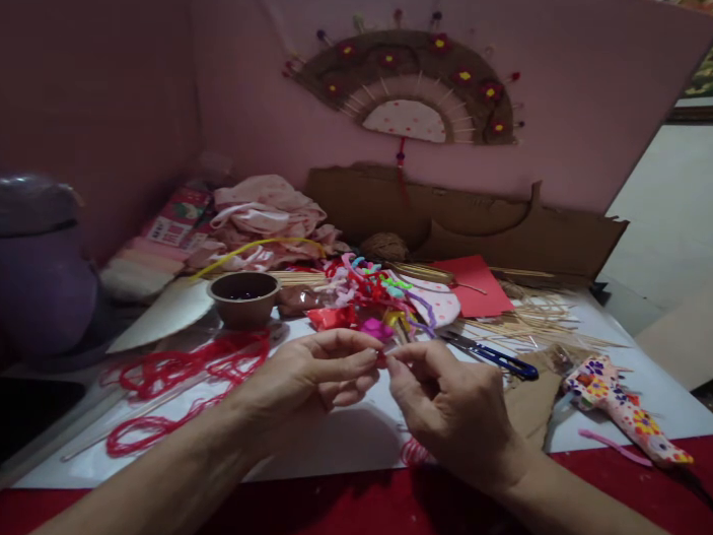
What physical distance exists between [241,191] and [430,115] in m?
0.333

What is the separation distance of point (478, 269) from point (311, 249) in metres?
0.282

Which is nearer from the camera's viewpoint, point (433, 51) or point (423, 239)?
point (433, 51)

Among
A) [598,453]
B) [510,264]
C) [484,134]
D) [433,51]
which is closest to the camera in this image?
[598,453]

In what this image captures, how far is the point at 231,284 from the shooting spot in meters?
0.423

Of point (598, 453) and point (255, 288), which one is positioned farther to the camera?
point (255, 288)

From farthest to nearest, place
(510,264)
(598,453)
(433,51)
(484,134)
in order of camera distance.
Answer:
(510,264) → (484,134) → (433,51) → (598,453)

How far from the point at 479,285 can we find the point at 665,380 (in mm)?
276

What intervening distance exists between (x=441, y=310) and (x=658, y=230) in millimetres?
1455

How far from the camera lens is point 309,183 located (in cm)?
58.2

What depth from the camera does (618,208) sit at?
4.394 ft

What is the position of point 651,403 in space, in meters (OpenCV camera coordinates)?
(0.334, 0.205, 0.335)

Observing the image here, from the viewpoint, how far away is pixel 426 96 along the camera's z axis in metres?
0.449

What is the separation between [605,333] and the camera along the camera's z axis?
45.5 centimetres

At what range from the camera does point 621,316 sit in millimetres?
1436

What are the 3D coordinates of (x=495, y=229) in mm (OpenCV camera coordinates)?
(265, -95, 568)

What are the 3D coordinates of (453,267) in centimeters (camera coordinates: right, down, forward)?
(16.9, 0.0, 53.5)

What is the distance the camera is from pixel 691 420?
0.317m

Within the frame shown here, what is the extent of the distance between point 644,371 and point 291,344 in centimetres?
43.8

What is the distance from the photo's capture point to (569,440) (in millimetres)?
294

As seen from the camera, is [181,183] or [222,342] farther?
[181,183]

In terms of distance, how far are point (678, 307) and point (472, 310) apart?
136.2 cm

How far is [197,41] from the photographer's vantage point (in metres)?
0.439
